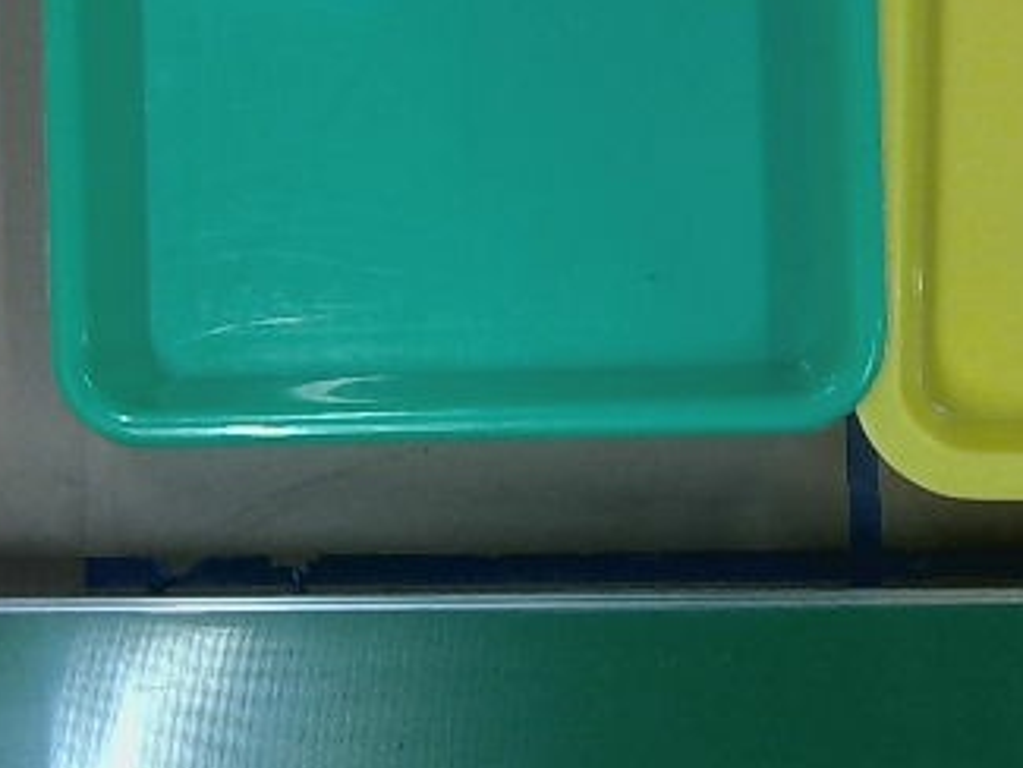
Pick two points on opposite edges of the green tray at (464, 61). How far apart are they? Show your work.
Actual span ≈ 24.5 cm
Edge pixels: (49, 39), (873, 26)
Span in the image = √((873 − 49)² + (39 − 26)²) = 824 px
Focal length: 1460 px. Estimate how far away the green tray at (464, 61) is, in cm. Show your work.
Depth = focal length × actual span / span in the image = 1460 × 24.5 / 824 = 43.4 cm
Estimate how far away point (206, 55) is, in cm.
45.5
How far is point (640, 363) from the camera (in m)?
0.454
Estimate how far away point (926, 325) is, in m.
0.456
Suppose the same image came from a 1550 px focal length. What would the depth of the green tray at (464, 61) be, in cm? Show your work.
Depth = focal length × actual span / span in the image = 1550 × 24.5 / 824 = 46.1 cm
